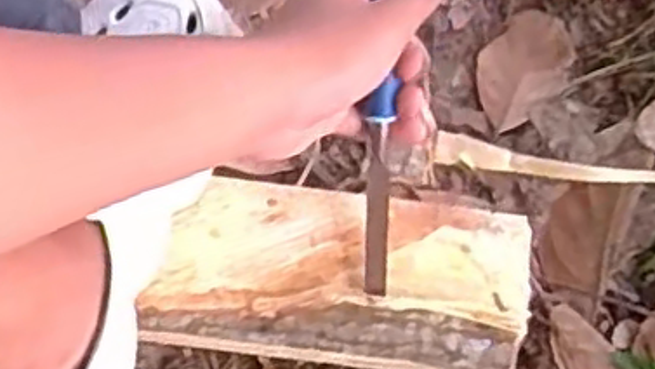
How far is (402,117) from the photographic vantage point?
532 millimetres

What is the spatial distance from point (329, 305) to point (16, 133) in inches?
10.12

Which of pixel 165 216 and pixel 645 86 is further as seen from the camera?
pixel 645 86

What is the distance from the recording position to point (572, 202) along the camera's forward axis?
635 mm

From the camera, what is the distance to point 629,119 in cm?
65.5

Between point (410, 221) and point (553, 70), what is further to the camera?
point (553, 70)

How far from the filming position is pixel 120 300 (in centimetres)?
54.2

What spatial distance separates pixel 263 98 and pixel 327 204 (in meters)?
0.156

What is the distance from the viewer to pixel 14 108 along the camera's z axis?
0.329 metres

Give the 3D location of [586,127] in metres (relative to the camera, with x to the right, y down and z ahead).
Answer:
(0.168, -0.037, 0.658)

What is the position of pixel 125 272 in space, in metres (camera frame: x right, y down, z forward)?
(-0.107, 0.047, 0.540)

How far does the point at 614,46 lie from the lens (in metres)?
0.681

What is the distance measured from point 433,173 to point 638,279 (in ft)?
0.464

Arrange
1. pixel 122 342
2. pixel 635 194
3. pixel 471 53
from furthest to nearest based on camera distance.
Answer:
pixel 471 53 → pixel 635 194 → pixel 122 342

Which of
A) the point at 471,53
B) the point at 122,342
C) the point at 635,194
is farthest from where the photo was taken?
the point at 471,53

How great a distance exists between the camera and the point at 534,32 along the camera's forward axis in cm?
69.4

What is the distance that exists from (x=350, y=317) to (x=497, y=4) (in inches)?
10.60

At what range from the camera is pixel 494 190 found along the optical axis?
65.3 centimetres

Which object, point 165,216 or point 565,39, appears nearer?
point 165,216

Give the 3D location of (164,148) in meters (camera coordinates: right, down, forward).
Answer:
(-0.063, -0.014, 0.392)

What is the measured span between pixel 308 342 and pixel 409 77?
0.157 m

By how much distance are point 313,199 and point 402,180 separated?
0.291 feet

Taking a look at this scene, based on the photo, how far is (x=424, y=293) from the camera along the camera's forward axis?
55.6cm
